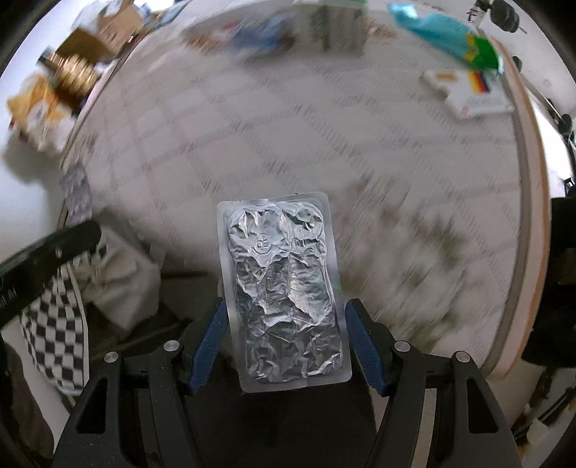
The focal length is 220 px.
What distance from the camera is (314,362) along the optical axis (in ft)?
0.374

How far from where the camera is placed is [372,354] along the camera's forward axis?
7.3 centimetres

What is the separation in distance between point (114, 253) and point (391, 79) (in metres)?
0.715

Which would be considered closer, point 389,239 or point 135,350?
point 389,239

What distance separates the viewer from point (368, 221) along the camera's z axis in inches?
6.31

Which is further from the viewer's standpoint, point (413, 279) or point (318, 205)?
point (413, 279)

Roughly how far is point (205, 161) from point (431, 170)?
206 millimetres

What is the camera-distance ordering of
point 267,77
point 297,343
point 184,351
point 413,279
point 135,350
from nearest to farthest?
1. point 184,351
2. point 297,343
3. point 413,279
4. point 267,77
5. point 135,350

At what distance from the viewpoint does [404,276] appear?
0.151m

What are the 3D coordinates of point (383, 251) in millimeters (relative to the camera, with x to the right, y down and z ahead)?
(74, 5, 156)

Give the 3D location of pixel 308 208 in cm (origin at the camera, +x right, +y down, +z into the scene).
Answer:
(1.4, -2.1, 12.6)

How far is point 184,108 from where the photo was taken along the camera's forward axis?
0.688ft

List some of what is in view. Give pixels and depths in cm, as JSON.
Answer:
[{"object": "foil pack", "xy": [284, 292], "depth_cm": 12.1}]

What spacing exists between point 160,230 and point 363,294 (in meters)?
0.190

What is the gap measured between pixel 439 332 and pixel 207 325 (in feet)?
0.561

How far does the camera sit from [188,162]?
0.645 ft

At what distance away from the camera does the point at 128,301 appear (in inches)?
20.64

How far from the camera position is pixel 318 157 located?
17.3 centimetres
